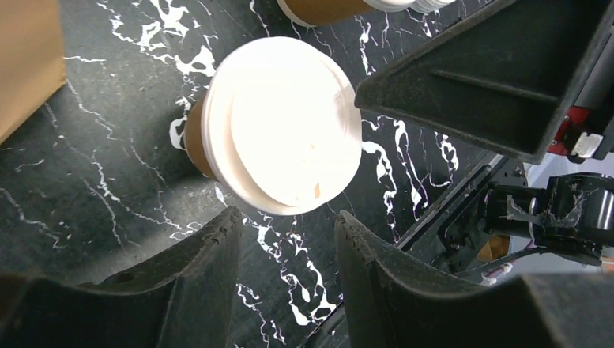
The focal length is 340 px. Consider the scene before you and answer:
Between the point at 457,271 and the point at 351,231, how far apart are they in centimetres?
36.8

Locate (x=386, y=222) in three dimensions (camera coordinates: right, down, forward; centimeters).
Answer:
(8.1, 5.0, 35.3)

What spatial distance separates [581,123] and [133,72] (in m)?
0.235

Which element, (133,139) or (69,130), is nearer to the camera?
(69,130)

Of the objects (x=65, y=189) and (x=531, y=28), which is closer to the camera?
(x=531, y=28)

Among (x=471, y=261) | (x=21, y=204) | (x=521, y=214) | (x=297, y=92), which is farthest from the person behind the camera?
(x=471, y=261)

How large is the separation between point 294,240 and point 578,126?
207 millimetres

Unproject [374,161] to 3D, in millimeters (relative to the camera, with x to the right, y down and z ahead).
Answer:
(66, -12, 339)

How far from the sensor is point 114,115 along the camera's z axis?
0.208 meters

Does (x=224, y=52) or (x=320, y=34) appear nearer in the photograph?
(x=224, y=52)

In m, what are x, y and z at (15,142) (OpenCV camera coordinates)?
(-0.161, -0.017, 0.180)

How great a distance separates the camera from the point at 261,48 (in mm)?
158

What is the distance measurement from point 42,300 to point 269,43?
147 millimetres

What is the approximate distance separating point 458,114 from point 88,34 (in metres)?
0.211

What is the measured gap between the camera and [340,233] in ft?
0.422

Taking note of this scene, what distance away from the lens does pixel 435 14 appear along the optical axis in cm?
38.4

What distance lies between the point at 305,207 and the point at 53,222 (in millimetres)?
150

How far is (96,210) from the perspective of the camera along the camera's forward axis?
0.204 m

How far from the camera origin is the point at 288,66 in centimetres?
16.3

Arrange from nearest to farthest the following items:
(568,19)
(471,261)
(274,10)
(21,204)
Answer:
(568,19) → (21,204) → (274,10) → (471,261)

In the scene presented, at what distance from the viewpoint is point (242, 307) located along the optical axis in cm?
26.4

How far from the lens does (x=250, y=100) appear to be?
150mm

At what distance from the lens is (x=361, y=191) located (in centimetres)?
33.1
